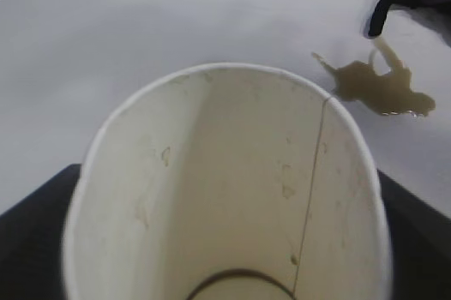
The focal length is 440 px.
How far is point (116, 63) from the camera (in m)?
0.316
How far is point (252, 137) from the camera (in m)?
0.153
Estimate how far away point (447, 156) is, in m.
0.276
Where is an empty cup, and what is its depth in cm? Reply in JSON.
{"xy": [225, 179], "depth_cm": 16.3}
